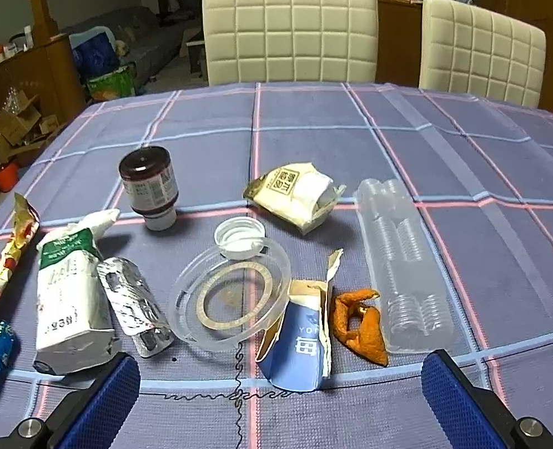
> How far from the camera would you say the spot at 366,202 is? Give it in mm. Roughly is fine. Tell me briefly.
I'd estimate 299 mm.
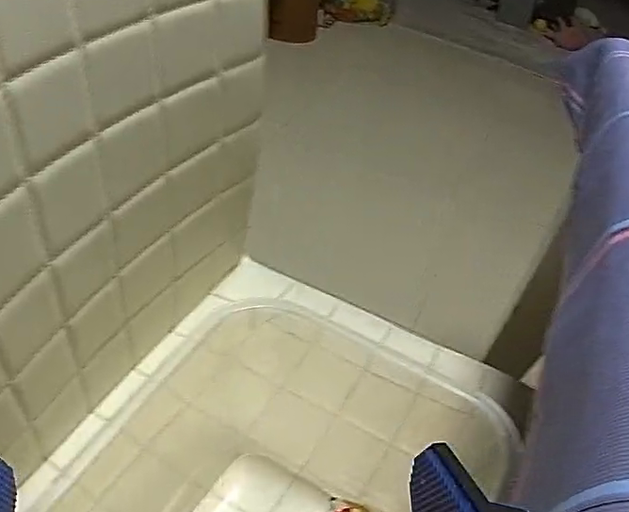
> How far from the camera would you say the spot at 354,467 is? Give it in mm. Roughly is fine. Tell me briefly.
I'd estimate 447 mm.
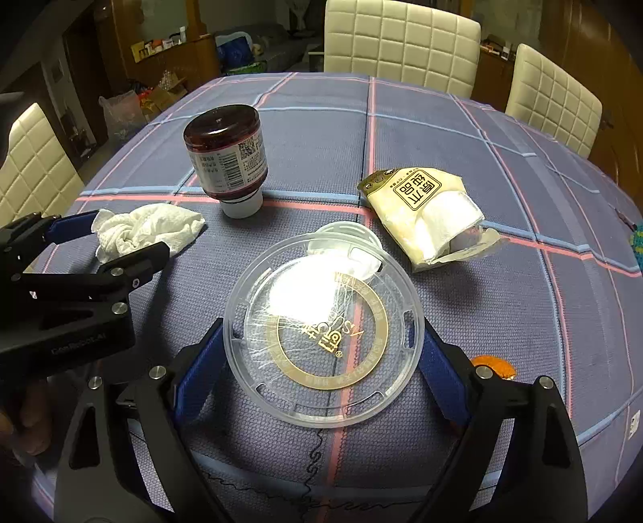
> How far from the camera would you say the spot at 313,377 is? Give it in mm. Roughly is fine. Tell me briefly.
I'd estimate 103 mm.
